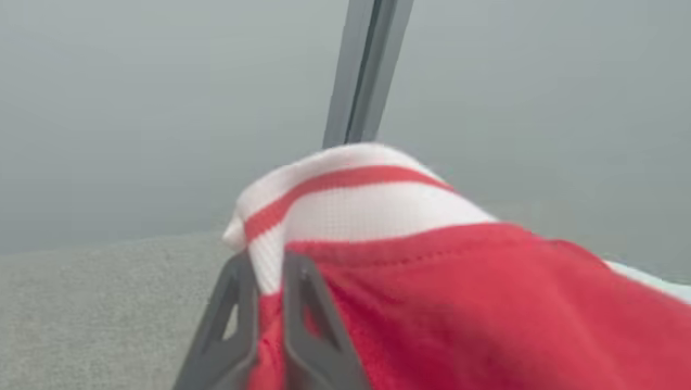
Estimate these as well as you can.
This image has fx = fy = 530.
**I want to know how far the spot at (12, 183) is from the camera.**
~463 mm.

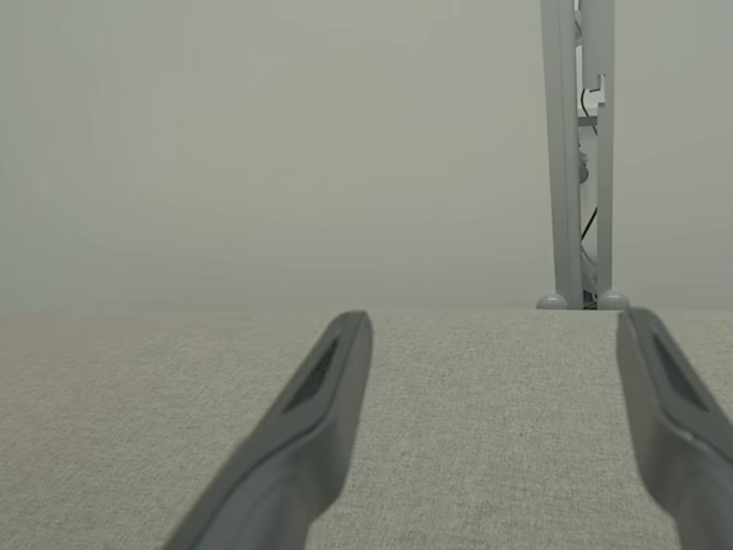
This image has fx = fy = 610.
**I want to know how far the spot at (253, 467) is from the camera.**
~77 mm.

